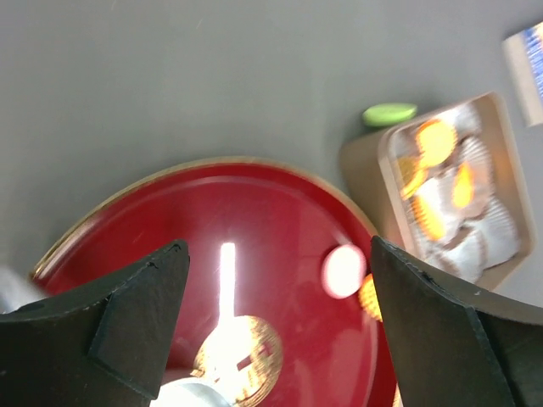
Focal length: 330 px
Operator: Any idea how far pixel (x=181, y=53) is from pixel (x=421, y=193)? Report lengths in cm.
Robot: About 25.4 centimetres.
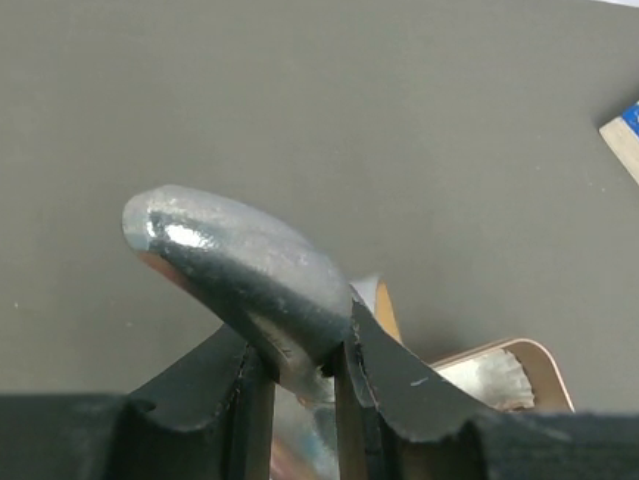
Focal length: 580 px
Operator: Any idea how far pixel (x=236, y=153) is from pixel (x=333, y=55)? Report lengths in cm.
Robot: About 11.2 centimetres.
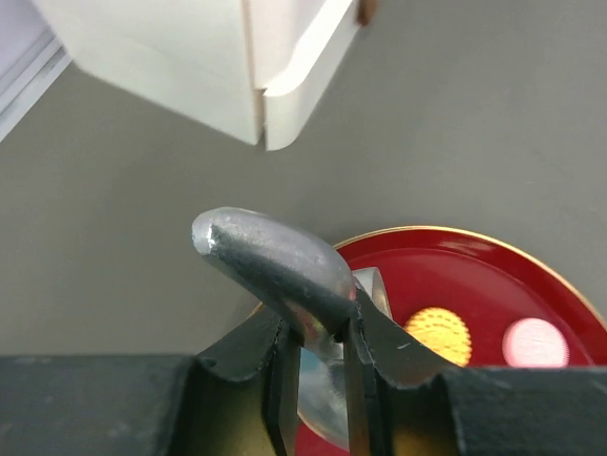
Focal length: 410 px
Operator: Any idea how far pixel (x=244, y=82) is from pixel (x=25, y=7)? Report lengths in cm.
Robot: About 24.4 centimetres.
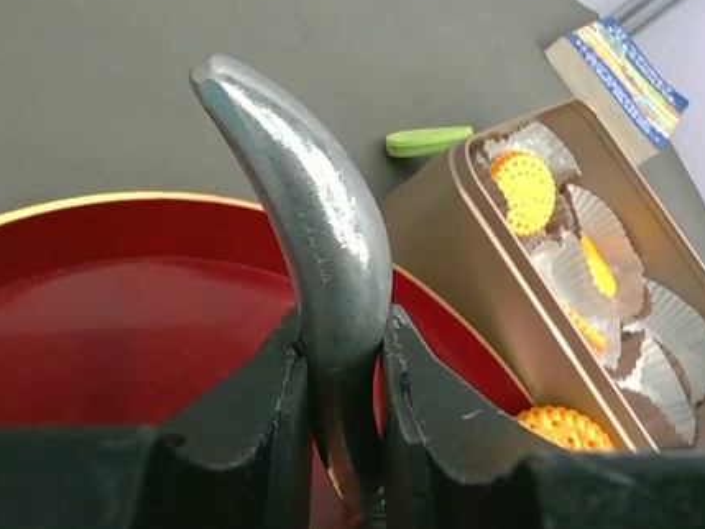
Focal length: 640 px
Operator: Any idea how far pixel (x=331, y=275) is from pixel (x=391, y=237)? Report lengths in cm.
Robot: About 18.5 centimetres.
